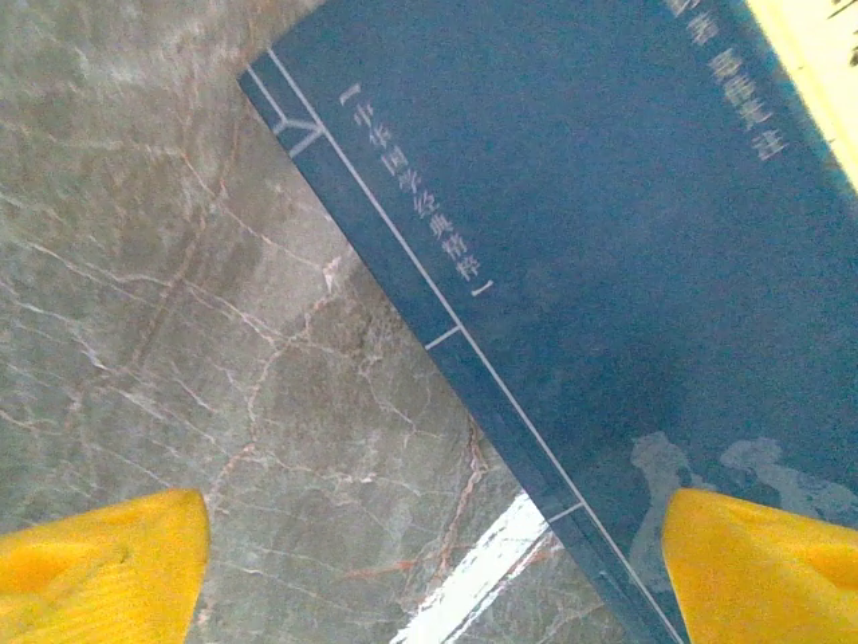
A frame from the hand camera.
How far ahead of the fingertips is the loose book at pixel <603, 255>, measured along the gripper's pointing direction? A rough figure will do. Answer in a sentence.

Counting only the direction the gripper points, the loose book at pixel <603, 255> is ahead of the jaw tips by 3 centimetres.

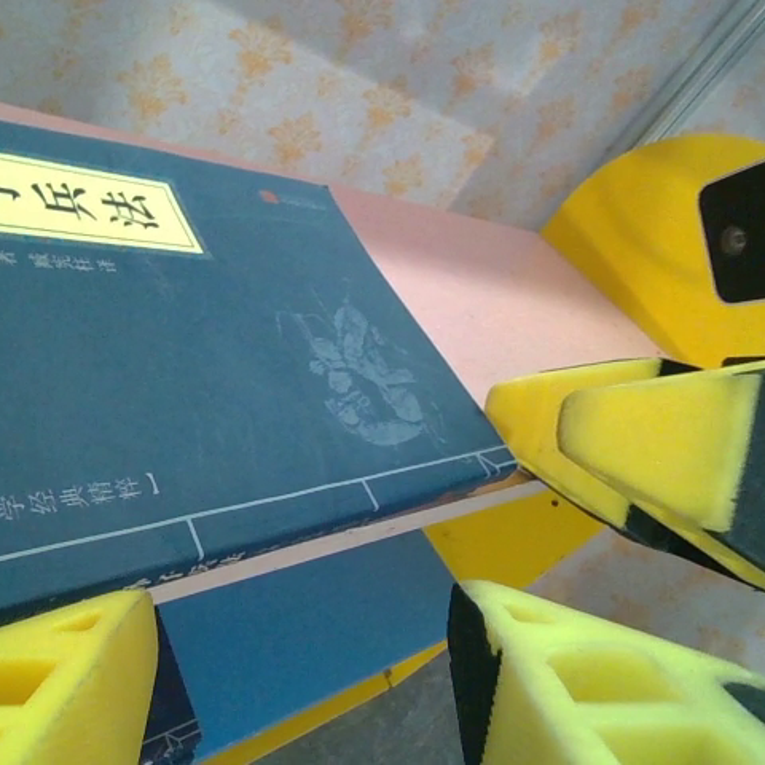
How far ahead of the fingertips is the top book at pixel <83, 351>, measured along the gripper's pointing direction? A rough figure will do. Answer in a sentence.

Counting only the direction the gripper points, the top book at pixel <83, 351> is ahead of the jaw tips by 5 centimetres.

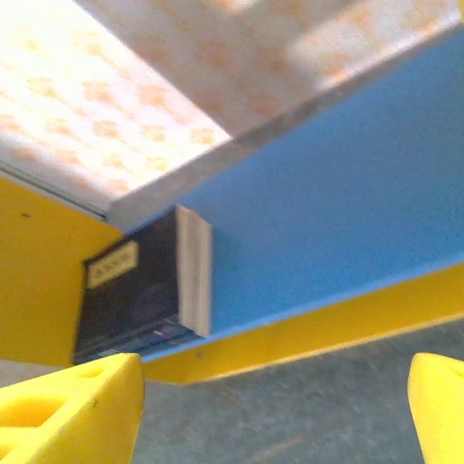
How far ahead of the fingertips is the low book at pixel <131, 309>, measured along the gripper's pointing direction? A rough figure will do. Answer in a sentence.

Counting only the direction the gripper points, the low book at pixel <131, 309> is ahead of the jaw tips by 25 centimetres.

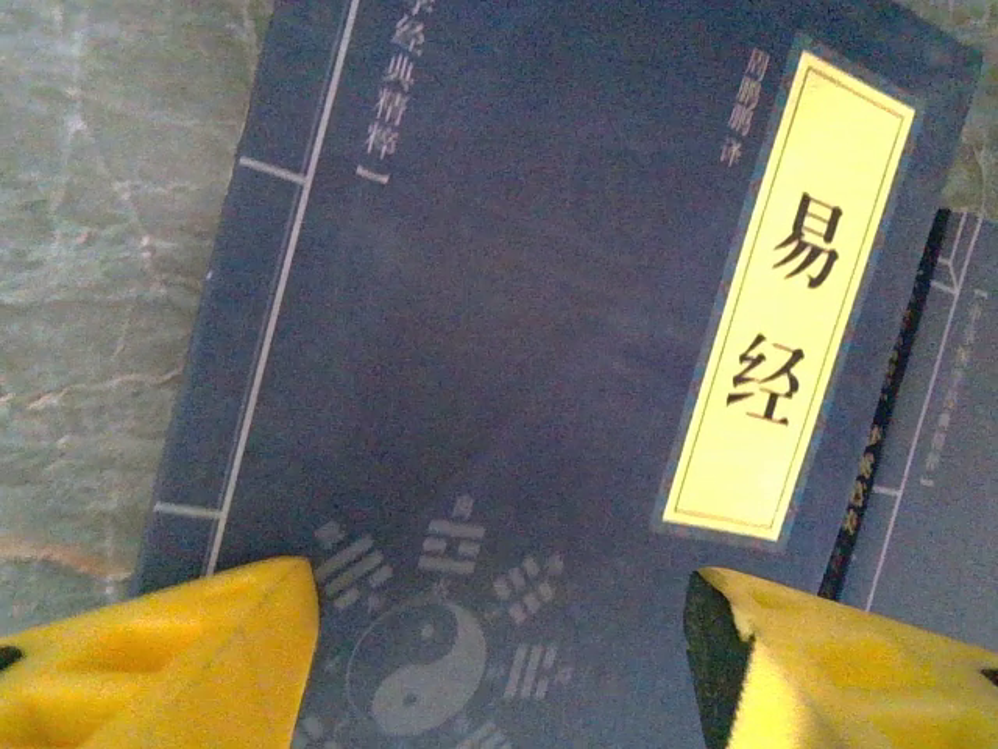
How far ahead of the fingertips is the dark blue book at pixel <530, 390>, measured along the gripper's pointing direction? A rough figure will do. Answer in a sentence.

Counting only the direction the gripper points, the dark blue book at pixel <530, 390> is ahead of the jaw tips by 2 centimetres.

